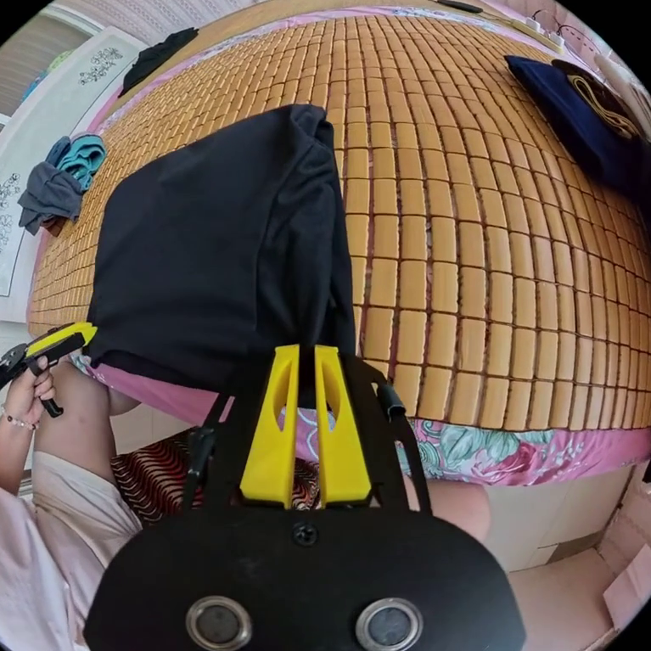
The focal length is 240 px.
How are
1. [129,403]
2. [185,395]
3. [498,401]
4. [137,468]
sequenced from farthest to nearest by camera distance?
[129,403], [137,468], [185,395], [498,401]

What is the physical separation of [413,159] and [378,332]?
0.504 feet

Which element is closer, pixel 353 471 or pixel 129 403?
pixel 353 471

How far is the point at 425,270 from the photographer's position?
0.530 ft

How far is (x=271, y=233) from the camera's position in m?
0.169

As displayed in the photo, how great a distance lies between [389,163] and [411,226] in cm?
6.6

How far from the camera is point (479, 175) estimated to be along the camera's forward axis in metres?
0.158

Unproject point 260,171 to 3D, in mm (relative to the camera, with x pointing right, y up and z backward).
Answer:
(-52, 131, -174)

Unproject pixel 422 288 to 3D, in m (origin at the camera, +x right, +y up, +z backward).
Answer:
(0.068, 0.027, -0.161)

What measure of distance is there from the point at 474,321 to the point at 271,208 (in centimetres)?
17.0

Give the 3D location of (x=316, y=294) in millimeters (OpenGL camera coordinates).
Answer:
(-6, 20, -155)

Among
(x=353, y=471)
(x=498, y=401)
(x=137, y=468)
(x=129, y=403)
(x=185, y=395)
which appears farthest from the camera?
(x=129, y=403)

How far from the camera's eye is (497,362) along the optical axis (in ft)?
0.471

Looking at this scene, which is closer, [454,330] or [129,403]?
[454,330]

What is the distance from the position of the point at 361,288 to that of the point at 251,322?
0.083 meters

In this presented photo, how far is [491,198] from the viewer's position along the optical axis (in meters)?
0.154

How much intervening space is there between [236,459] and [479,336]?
16.5 cm

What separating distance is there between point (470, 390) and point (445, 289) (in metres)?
0.072

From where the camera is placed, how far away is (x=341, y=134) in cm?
18.9

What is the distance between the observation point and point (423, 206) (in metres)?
0.166

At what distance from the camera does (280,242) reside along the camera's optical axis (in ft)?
0.550

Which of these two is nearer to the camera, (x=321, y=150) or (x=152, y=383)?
(x=321, y=150)

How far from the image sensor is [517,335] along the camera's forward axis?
0.466 ft
